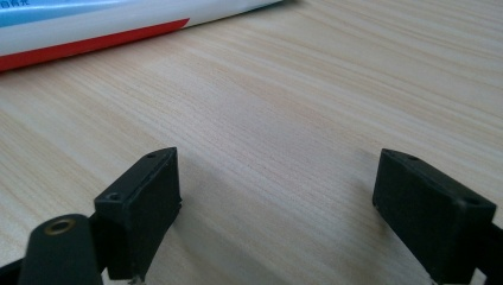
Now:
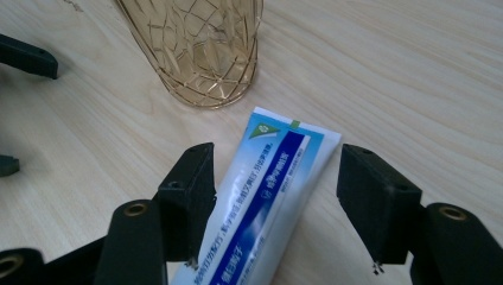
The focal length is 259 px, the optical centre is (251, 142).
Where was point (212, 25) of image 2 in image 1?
out of view
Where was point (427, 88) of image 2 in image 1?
out of view
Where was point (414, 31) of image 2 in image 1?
out of view
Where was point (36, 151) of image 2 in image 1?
out of view
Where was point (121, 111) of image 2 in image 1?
out of view
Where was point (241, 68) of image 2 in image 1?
out of view
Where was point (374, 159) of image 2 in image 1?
on the gripper
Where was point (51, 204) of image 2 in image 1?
out of view
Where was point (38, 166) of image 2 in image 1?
out of view
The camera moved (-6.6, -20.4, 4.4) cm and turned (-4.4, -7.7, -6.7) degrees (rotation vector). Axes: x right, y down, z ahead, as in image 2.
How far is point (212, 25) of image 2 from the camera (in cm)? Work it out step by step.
Same point in image 1: out of view, so can't triangulate
Depth ≈ 12.7 cm
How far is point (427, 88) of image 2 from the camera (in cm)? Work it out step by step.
Same point in image 1: out of view, so can't triangulate
Depth ≈ 17.8 cm
